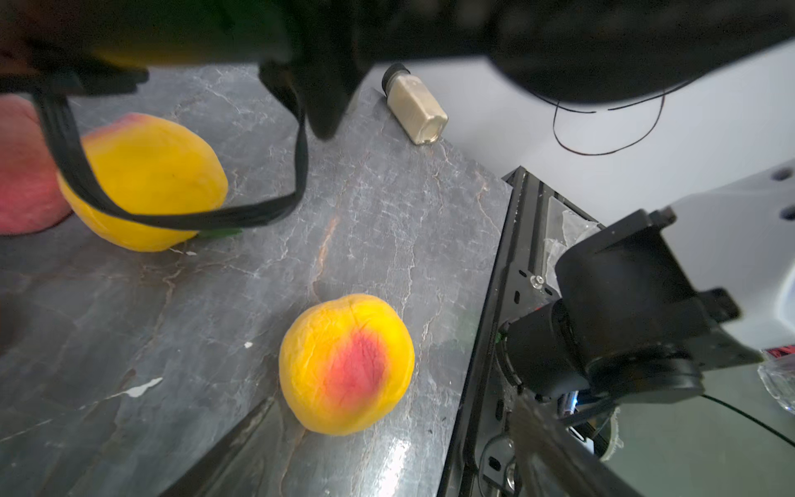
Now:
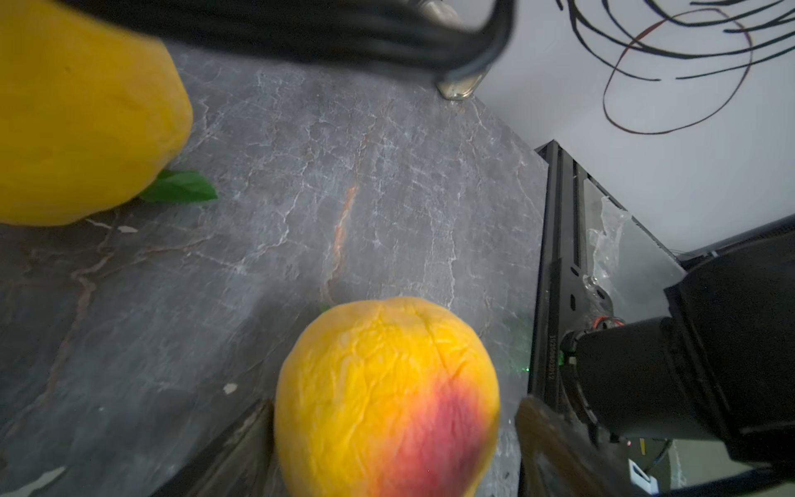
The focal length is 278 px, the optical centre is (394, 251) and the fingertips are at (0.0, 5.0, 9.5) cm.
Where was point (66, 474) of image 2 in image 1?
[162, 381]
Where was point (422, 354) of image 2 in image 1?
[344, 320]
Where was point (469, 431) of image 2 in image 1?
[375, 355]
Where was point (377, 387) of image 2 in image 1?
[319, 339]
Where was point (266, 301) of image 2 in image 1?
[271, 294]
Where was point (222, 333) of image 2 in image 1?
[244, 313]
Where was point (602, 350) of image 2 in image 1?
[519, 327]
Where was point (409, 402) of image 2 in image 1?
[335, 343]
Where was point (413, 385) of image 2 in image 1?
[337, 335]
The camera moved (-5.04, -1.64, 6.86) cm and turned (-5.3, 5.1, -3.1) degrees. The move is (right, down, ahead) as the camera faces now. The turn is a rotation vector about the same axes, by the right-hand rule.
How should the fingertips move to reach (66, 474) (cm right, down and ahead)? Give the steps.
Match in image 1: (162, 381)
Lens distortion: small
Without the rotation = (162, 381) rotated by (5.3, -5.1, 3.1) degrees = (120, 346)
Disparity in y = 346 - 474 = -128 px
Pixels from centre = 346 - 251 = 95 px
Depth = (focal length * move down - pixels from centre * move ahead) / disparity = (278 * (-1.64) - 95 * 6.86) / (-128) = (-455.92 - 651.7) / (-128) = -1107.62 / (-128) = 8.7 cm
Right of the camera ~ -10.3 cm
Down from the camera ~ 6.5 cm
From the fingertips = (right, down, depth) - fingertips = (-10.3, 6.5, 8.7) - (0.0, 5.0, 9.5) = (-10.3, 1.5, -0.8) cm
Would the fingertips close on that exact spot? no
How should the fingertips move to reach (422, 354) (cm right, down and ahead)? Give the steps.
Match in image 1: (344, 320)
Lens distortion: small
Without the rotation = (344, 320) rotated by (5.3, -5.1, 3.1) degrees = (316, 291)
Disparity in x = 316 - 422 = -106 px
Pixels from centre = 316 - 394 = -78 px
Depth = (focal length * move right - pixels from centre * move ahead) / disparity = (278 * (-5.04) - (-78) * 6.86) / (-106) = (-1401.12 - (-535.08)) / (-106) = -866.04 / (-106) = 8.2 cm
Right of the camera ~ 0.8 cm
Down from the camera ~ 2.8 cm
From the fingertips = (right, down, depth) - fingertips = (0.8, 2.8, 8.2) - (0.0, 5.0, 9.5) = (0.8, -2.2, -1.3) cm
Would the fingertips close on that exact spot? no
